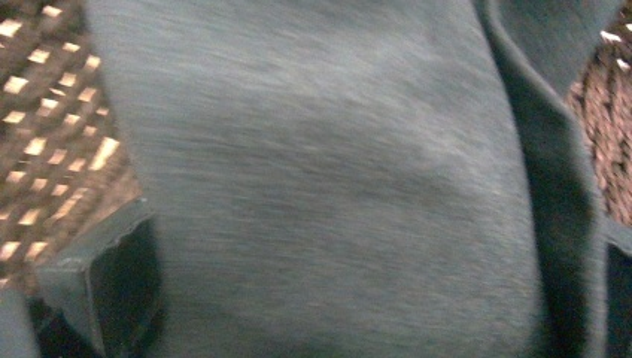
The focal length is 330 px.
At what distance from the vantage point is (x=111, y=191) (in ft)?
0.462

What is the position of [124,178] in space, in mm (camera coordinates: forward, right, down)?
(144, -85, 0)

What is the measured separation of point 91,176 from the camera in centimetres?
14.2

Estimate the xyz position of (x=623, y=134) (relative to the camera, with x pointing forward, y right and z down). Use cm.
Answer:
(14.8, 14.2, -2.0)

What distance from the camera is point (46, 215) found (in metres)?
0.135

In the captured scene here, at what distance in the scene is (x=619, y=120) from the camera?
0.150m

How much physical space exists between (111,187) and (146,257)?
89 millimetres

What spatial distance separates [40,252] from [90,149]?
0.152 feet

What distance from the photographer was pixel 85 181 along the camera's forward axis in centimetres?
14.1

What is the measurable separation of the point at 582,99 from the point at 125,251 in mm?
196

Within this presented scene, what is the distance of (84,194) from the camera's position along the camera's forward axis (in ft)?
0.457

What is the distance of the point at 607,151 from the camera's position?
14.6cm

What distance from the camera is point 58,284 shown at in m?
0.055

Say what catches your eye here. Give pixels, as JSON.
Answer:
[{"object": "cloth", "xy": [321, 170]}]
